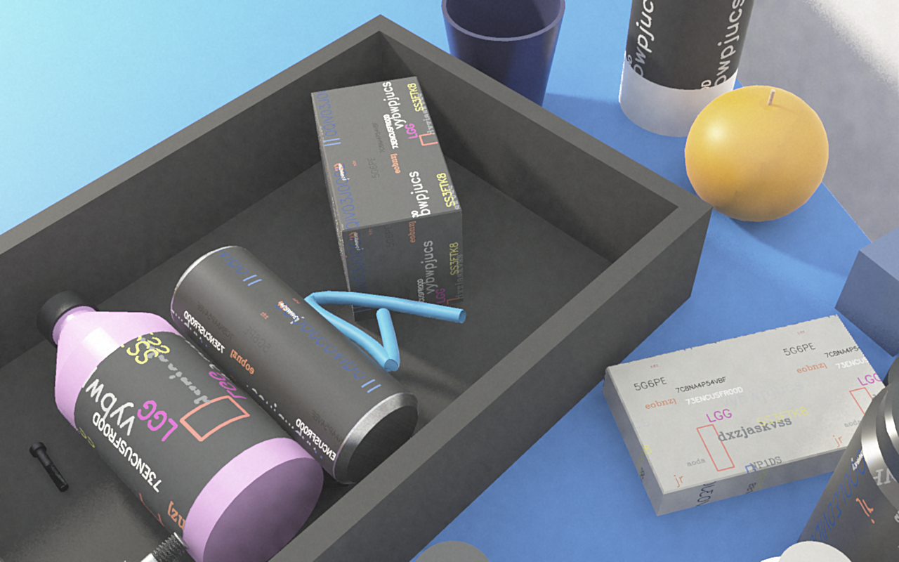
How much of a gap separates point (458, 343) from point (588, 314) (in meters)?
0.104

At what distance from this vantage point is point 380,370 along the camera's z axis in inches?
18.34

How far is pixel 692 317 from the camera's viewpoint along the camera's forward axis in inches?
22.61

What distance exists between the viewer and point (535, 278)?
23.33 inches

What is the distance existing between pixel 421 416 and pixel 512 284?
0.105 m

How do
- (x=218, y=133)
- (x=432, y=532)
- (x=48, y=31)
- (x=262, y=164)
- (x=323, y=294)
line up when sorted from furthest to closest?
(x=48, y=31)
(x=262, y=164)
(x=218, y=133)
(x=323, y=294)
(x=432, y=532)

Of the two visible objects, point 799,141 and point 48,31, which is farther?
point 48,31

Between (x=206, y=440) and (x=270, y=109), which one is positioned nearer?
(x=206, y=440)

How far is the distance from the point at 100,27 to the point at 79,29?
1.6 centimetres

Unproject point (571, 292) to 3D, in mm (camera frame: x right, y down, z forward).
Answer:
(72, 7, 585)

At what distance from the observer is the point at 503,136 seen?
0.607 meters

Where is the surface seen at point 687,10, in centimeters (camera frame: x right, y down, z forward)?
(14.5, -16.4, 60.4)

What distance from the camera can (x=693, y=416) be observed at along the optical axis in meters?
0.503

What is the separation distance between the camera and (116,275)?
584mm

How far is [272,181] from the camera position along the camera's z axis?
0.640 meters

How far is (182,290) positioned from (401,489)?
0.511 ft

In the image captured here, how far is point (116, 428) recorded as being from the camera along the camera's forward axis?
46.0 cm
